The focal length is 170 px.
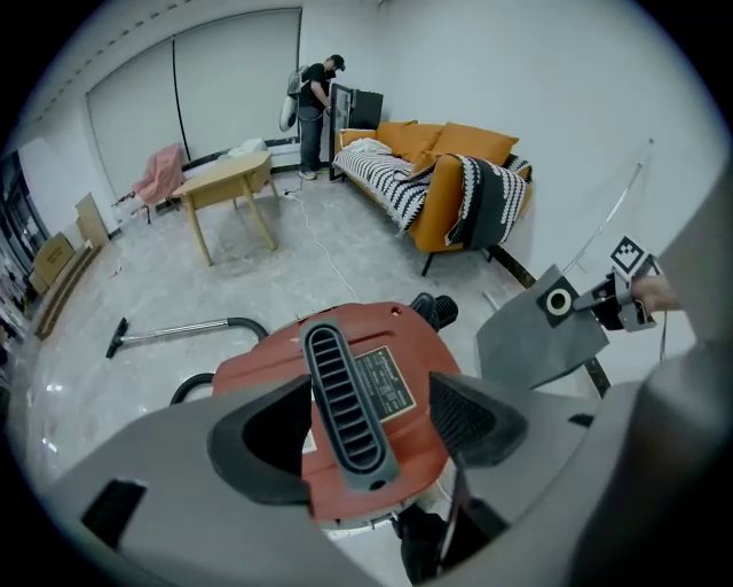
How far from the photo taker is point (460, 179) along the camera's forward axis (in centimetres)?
48.6

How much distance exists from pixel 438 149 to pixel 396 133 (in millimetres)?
625

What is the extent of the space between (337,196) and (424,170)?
1135 mm

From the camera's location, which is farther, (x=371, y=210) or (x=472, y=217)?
(x=371, y=210)

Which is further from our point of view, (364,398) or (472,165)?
(472,165)

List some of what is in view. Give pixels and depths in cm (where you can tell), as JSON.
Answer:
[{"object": "wooden table", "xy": [230, 185], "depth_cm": 59.6}, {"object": "orange sofa", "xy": [447, 173], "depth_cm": 48.5}, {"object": "person", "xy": [312, 109]}, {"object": "dark slotted handle", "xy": [341, 396], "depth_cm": 10.0}]

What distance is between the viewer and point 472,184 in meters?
0.492

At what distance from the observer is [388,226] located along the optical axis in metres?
1.175

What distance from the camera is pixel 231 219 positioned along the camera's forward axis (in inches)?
46.20

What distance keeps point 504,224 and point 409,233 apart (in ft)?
1.557

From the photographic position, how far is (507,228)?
27.82 inches

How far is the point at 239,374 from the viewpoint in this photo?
14.2 centimetres

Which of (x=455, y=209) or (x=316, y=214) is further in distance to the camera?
(x=316, y=214)

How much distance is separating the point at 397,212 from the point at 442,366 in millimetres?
772

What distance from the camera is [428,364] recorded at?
0.492 feet

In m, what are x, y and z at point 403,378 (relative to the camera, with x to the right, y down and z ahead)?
(0.031, 0.076, 0.142)

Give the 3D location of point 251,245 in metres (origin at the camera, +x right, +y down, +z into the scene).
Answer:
(-0.737, -0.293, 0.945)

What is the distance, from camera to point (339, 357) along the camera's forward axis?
0.385 feet
